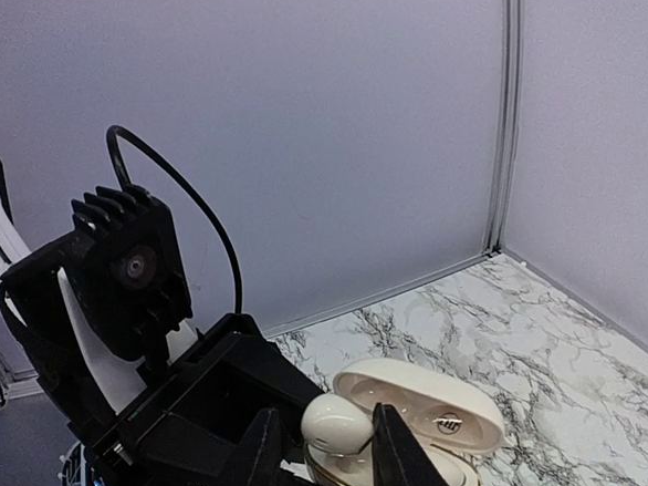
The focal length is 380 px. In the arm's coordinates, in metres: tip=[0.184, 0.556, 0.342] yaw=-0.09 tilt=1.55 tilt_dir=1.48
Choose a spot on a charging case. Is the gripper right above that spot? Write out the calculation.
Charging case: at (455, 421)
Spot straight below the gripper: (328, 426)
Gap right in the image ≈ 0.036 m
Gap up in the image ≈ 0.000 m
Image right, in the arm's axes = (cos(yaw), sin(yaw)) = (cos(-0.09), sin(-0.09)) = (0.996, -0.090)
Image up, in the arm's axes = (-sin(yaw), cos(yaw)) = (0.090, 0.996)
Move = gap right × image right + gap up × image up = 0.036 × (0.996, -0.090) + 0.000 × (0.090, 0.996) = (0.036, -0.003) m
Goal = tip + move = (0.184, 0.556) + (0.036, -0.003) = (0.220, 0.553) m
Length of the move = √(0.036² + (-0.003)²) = 0.036 m
Lined up (within 0.02 m)? 0.036 ≥ 0.02, so no
